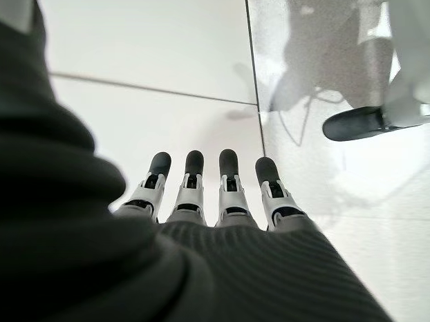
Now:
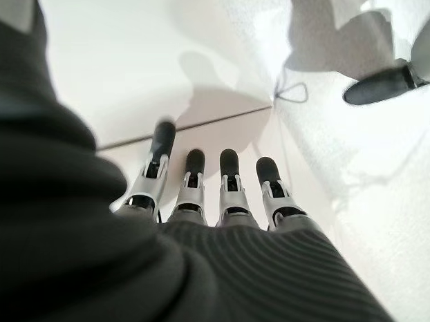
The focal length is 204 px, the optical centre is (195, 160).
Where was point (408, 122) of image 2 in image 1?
[365, 162]
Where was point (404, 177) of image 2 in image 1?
[343, 207]
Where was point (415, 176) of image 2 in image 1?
[353, 210]
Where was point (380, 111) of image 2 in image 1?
[346, 144]
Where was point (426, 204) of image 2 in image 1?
[352, 236]
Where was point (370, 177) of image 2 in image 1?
[316, 197]
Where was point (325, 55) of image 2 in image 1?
[321, 75]
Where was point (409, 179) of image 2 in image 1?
[347, 211]
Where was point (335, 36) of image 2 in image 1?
[336, 61]
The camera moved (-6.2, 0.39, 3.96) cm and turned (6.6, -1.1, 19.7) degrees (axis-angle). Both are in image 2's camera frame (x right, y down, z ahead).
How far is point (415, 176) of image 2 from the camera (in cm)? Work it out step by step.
Same point in image 1: (353, 210)
Lens distortion: too large to triangulate
Depth ≈ 43.3 cm
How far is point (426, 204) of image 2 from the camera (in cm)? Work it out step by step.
Same point in image 1: (352, 236)
Lens distortion: too large to triangulate
Depth ≈ 43.5 cm
